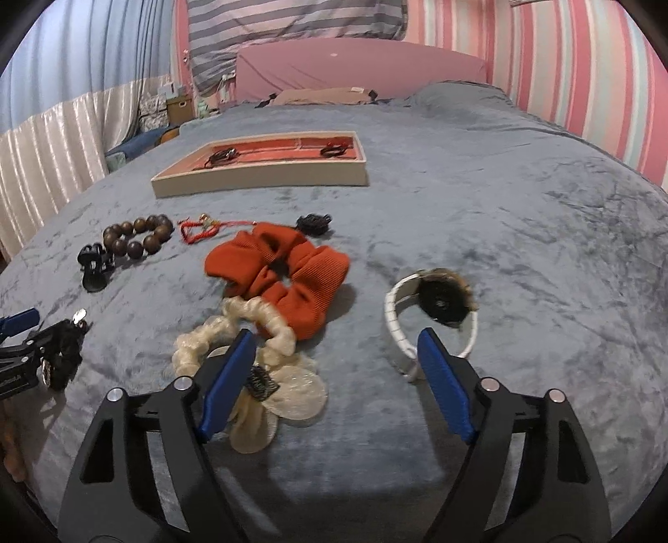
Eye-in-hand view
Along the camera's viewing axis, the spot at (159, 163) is 0.520 meters out.
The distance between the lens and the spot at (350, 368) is 0.141 meters.
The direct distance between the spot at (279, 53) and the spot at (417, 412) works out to 2.203 meters.
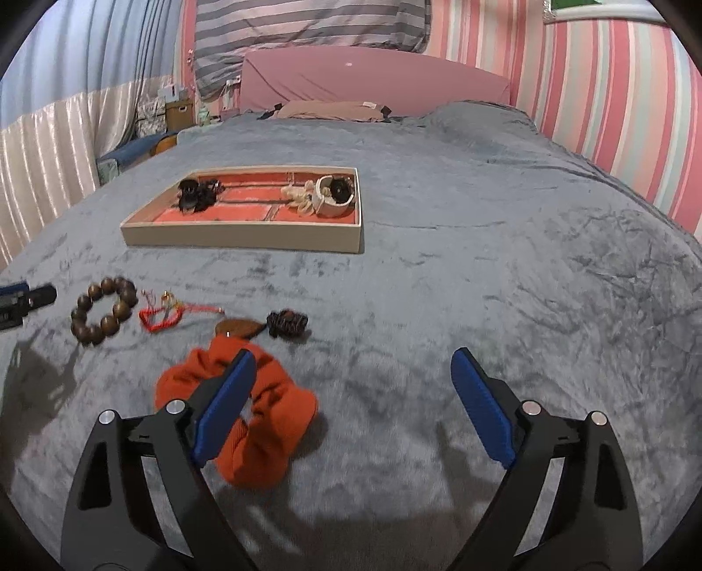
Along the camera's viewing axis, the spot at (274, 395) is 0.135 meters out.
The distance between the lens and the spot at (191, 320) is 0.201 meters.
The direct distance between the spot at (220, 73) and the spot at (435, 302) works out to 2.273 meters.
